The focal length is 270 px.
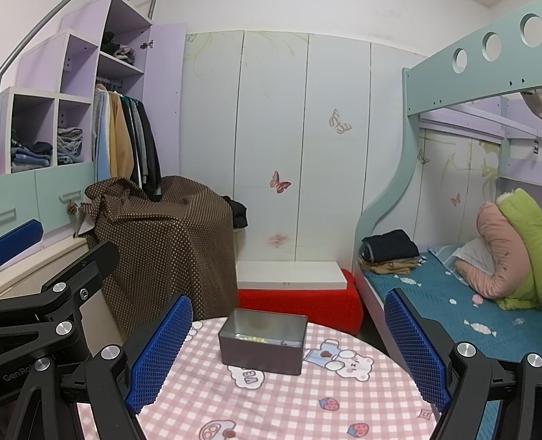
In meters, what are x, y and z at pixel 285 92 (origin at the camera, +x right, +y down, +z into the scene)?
(0.079, -0.760, 1.491)

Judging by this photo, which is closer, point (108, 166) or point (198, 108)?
point (108, 166)

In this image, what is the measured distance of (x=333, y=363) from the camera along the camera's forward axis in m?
0.433

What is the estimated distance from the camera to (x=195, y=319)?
92.7 centimetres

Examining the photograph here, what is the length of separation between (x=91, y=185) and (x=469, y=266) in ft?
6.383

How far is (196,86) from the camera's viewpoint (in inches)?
58.77

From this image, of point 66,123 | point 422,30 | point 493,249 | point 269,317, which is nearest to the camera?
point 269,317

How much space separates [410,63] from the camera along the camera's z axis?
138.8cm

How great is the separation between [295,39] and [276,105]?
0.465m

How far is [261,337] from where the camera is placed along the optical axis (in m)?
0.507

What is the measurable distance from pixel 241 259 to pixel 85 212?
1.044 meters

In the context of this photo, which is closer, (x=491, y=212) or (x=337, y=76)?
(x=491, y=212)

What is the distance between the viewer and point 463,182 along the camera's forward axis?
1529 millimetres

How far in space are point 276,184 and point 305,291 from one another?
25.70 inches

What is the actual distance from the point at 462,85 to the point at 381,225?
3.315ft

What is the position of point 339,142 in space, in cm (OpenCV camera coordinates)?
(40.8, -46.7, 154.5)

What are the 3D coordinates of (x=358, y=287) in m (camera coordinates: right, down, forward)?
(0.526, 0.410, 1.542)

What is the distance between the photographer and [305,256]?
1.719 m

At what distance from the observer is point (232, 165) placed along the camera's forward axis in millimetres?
1608

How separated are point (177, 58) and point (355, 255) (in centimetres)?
168.7

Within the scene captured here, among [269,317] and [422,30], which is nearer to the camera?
[269,317]

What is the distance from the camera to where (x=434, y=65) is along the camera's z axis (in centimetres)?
102.4

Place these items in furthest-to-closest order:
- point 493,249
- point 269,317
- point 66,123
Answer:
point 493,249 > point 66,123 > point 269,317
